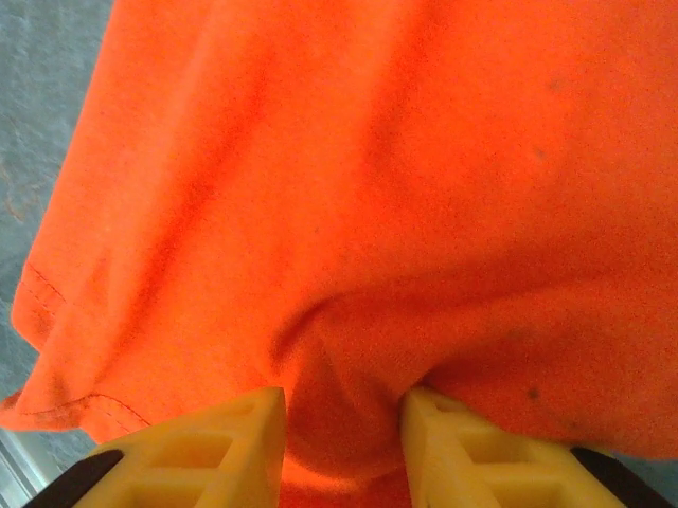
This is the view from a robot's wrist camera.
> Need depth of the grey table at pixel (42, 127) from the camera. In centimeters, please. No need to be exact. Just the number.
15
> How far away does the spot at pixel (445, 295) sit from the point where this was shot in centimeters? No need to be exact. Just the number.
9
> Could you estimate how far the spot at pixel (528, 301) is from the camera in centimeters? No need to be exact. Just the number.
8
